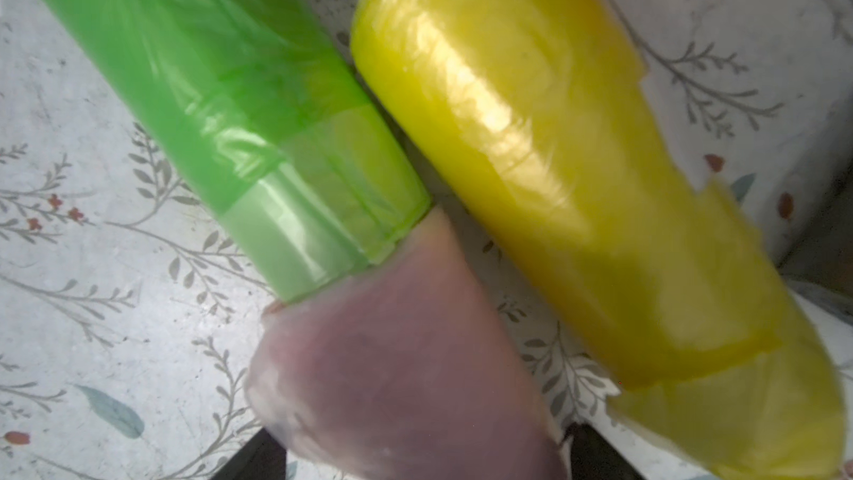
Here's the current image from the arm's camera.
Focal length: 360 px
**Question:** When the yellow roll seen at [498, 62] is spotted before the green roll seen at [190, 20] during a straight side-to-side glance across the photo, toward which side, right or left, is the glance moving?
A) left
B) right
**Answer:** A)

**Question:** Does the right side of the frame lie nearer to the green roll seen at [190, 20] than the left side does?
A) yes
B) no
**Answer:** B)

